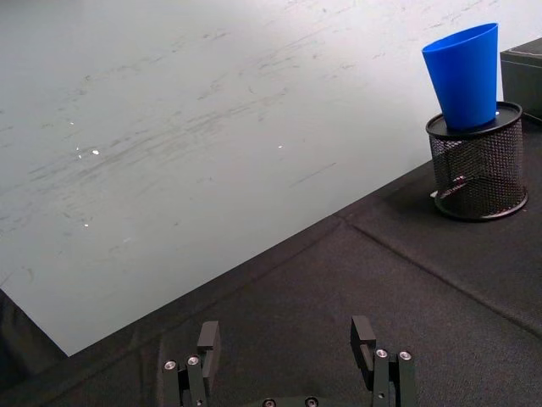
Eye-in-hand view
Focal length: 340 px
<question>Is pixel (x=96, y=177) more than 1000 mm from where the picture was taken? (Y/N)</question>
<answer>N</answer>
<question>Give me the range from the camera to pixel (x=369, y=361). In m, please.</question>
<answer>0.138 m</answer>
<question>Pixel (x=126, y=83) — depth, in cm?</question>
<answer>58.8 cm</answer>
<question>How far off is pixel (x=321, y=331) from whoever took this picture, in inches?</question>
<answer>11.5 in</answer>
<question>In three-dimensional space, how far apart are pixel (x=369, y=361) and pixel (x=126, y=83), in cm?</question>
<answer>60.4 cm</answer>
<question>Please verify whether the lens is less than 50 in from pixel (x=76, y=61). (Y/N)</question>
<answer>Y</answer>
